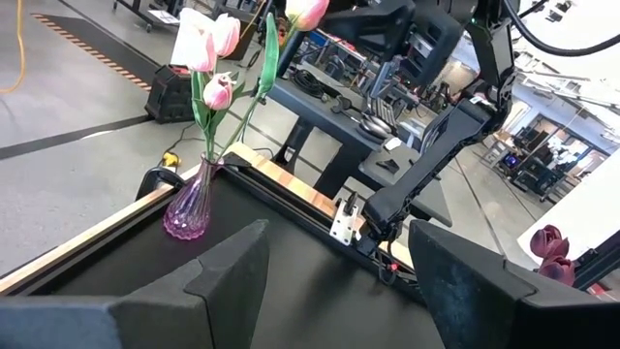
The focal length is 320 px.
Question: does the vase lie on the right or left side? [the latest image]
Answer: Left

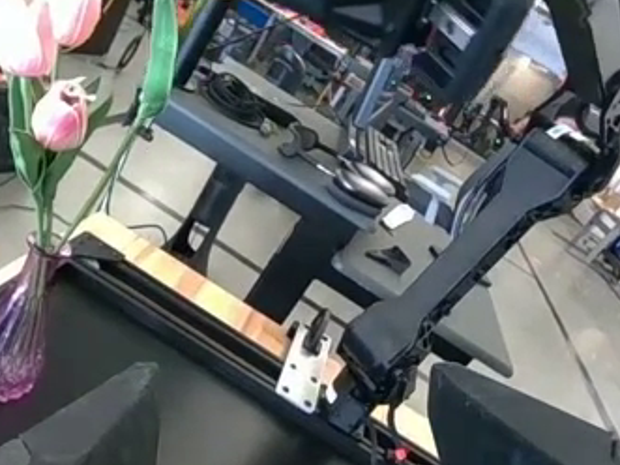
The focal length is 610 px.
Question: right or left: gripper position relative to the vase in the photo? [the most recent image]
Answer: Right

